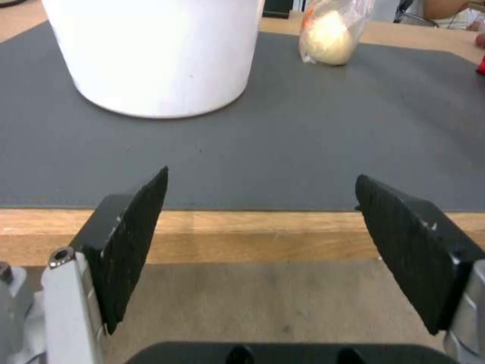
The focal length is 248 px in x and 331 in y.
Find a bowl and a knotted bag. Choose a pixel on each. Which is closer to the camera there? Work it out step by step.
Bowl: pixel (151, 50), depth: about 18.2 cm
Knotted bag: pixel (327, 37), depth: about 35.8 cm
Compare the depths: 18.2 < 35.8
Answer: bowl
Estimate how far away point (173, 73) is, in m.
0.195
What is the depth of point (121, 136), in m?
0.199
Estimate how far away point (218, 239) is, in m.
0.151
